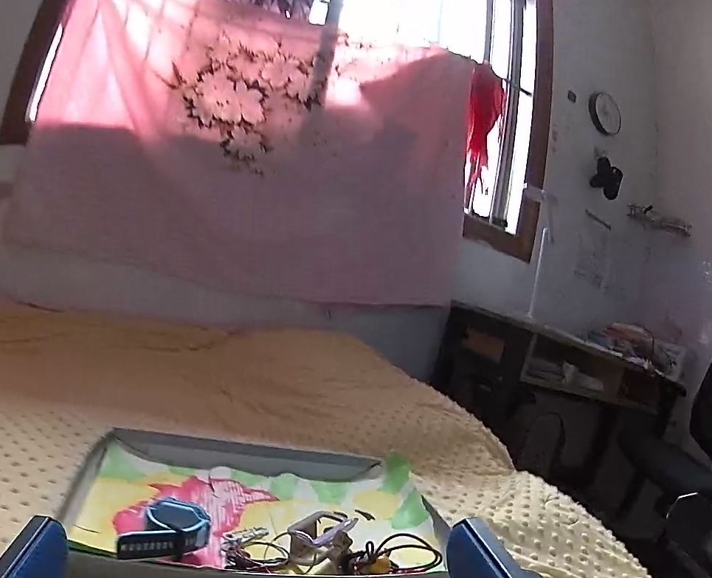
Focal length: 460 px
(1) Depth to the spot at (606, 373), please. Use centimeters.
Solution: The spot at (606, 373) lies at roughly 138.2 cm from the camera.
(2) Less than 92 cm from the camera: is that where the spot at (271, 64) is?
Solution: no
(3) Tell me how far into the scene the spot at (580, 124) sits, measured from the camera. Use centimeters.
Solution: Seen from the camera, the spot at (580, 124) lies at a depth of 166.6 cm.
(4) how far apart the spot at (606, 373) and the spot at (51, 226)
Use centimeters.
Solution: As the crow flies, the spot at (606, 373) to the spot at (51, 226) is 177.6 cm.
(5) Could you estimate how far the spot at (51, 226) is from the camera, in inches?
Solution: Seen from the camera, the spot at (51, 226) lies at a depth of 40.9 in.
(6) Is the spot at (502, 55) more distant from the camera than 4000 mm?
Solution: no
